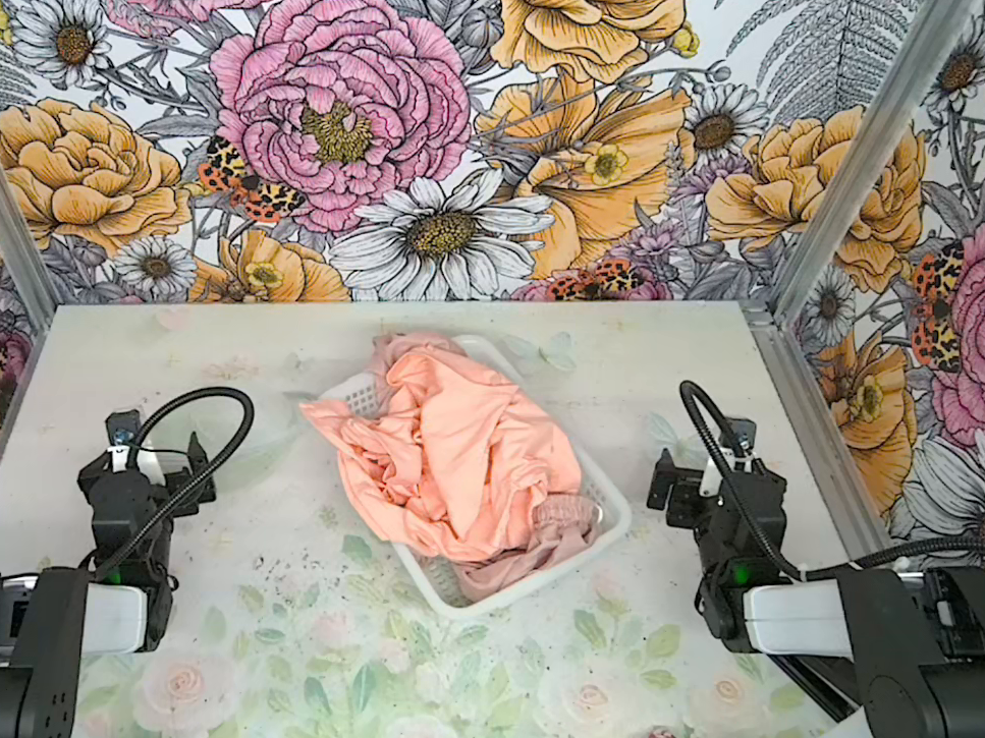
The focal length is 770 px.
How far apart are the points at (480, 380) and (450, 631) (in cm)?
30.0
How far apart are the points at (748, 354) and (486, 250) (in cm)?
43.1
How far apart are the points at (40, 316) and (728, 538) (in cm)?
105.2
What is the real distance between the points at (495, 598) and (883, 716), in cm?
38.9
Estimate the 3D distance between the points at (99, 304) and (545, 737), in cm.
93.2
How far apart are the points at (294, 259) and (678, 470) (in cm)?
64.7
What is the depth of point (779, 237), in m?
1.19
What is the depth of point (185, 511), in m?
0.87
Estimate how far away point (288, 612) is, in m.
0.92
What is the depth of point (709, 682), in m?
0.86
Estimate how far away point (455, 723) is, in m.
0.84
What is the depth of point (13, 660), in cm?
47.7
